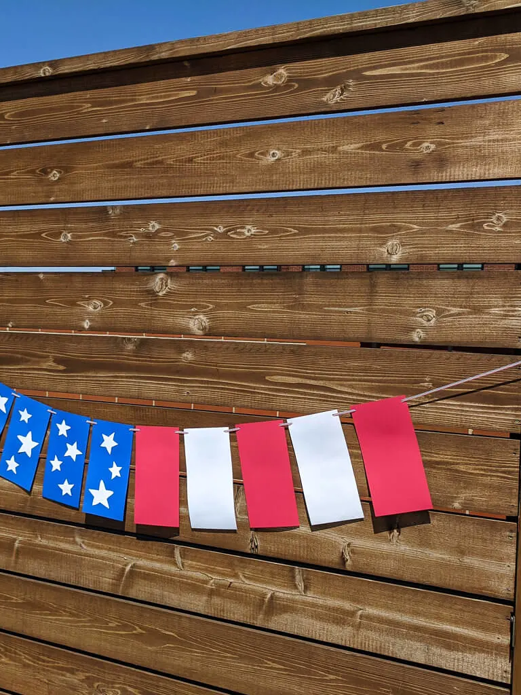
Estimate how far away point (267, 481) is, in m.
1.745
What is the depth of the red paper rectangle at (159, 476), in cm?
186.5
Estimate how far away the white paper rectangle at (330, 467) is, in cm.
170.1
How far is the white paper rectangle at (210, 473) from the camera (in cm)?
181.2
